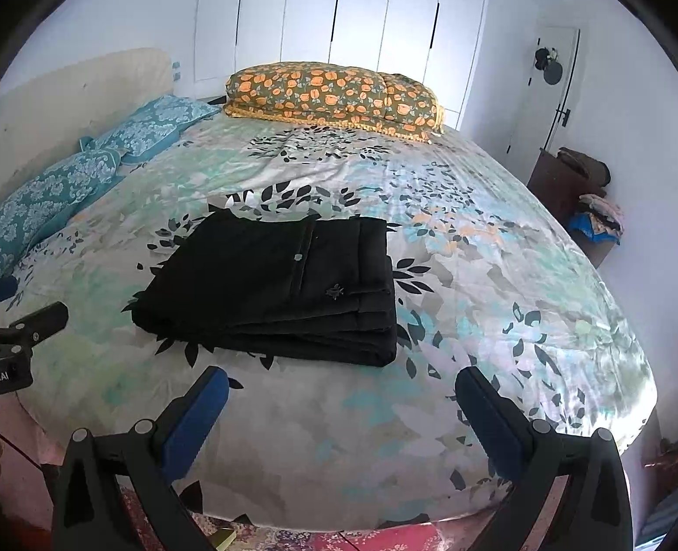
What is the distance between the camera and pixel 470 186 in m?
0.688

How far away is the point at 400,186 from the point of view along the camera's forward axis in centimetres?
61.5

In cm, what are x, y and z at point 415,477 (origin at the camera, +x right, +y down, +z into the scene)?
(6.9, 18.0, 18.3)

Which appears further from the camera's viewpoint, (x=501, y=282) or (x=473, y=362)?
(x=501, y=282)

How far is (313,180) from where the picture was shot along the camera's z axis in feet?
1.951

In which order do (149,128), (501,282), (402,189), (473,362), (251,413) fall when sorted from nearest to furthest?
(251,413) < (473,362) < (501,282) < (402,189) < (149,128)

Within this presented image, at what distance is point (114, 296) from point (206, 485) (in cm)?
30.7

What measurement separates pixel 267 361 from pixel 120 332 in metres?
0.213

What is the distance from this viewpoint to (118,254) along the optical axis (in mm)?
374

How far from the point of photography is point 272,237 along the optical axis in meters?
0.365

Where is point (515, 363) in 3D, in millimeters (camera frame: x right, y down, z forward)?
(235, 113, 286)

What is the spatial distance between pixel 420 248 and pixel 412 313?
15.3 centimetres

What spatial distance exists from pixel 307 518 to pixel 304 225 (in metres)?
0.356

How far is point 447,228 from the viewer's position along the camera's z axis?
506 mm

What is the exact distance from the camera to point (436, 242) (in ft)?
1.531

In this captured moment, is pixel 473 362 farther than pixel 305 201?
No

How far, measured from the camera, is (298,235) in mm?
362

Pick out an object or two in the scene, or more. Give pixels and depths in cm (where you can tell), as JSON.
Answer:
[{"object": "pants", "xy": [275, 292], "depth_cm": 28.5}, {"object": "patterned rug", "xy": [336, 541]}]
